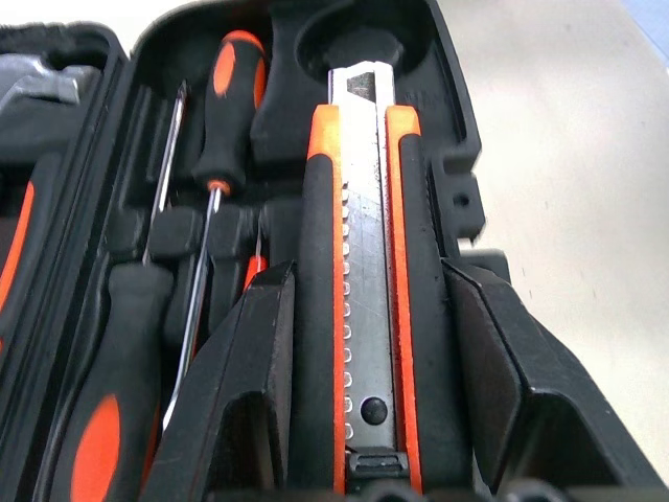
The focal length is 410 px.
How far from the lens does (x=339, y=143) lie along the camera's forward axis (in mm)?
108

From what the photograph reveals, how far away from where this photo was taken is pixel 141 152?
0.17 m

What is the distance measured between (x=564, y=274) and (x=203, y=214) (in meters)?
0.13

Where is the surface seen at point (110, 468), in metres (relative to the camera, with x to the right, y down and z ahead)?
(-0.061, 0.059, 0.112)

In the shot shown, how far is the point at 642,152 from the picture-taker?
0.519 ft

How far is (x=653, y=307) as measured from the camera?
0.13 metres

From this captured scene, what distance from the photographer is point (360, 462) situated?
0.234 feet

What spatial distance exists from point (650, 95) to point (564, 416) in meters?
0.18

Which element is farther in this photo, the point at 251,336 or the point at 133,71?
the point at 133,71

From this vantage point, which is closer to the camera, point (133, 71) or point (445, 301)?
point (445, 301)

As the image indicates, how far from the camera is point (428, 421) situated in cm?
7.4

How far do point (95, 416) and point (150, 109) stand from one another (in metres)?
0.13

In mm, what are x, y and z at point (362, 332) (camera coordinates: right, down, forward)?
(6, 17, 89)

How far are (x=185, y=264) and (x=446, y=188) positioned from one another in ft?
0.30

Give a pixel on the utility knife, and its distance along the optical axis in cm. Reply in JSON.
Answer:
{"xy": [361, 263], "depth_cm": 9.7}

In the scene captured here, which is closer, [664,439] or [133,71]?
[664,439]

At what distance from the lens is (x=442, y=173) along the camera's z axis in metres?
0.13

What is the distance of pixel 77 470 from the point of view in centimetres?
11.2
